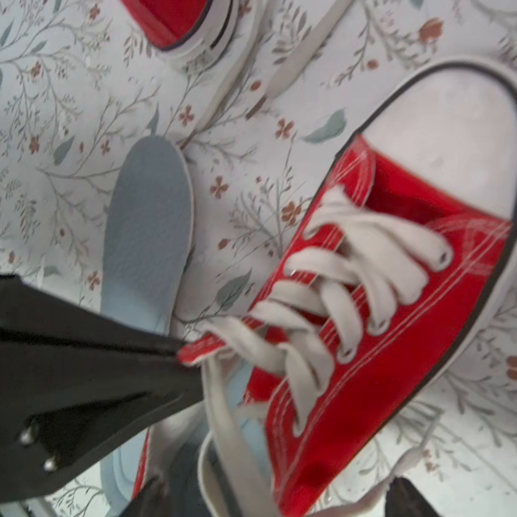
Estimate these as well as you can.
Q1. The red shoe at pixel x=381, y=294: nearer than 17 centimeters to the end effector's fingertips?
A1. yes

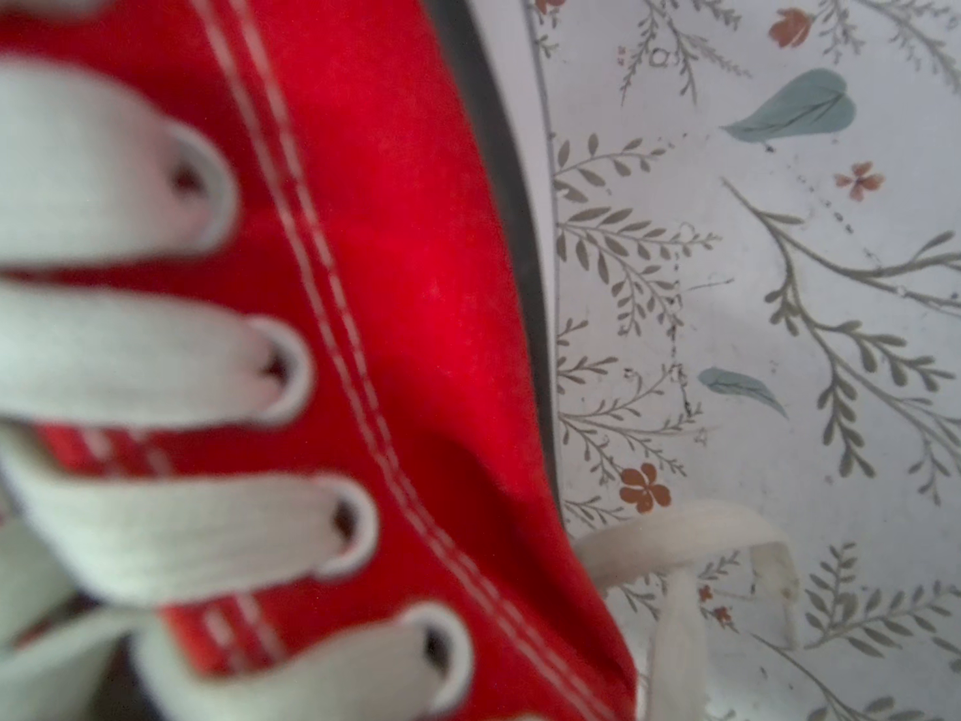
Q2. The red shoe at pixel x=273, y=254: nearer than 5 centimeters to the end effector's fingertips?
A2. no

